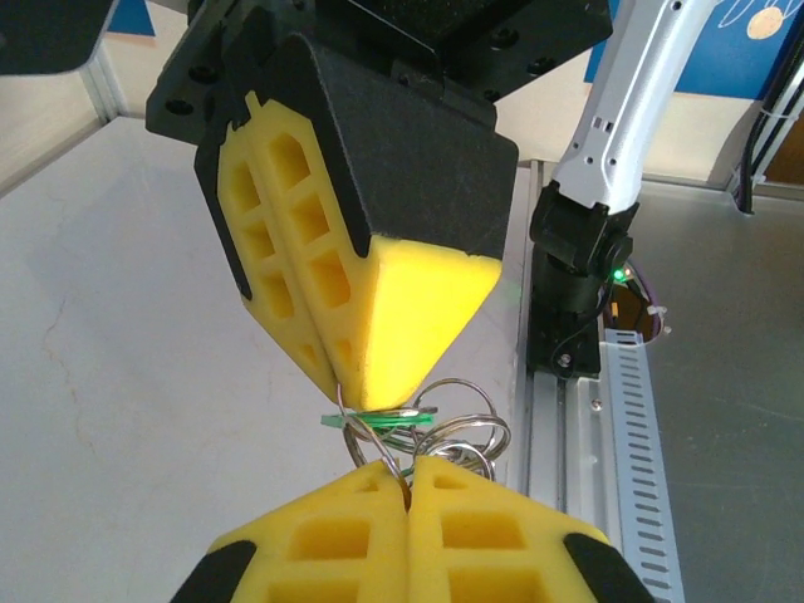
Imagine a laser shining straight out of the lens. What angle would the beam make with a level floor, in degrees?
45
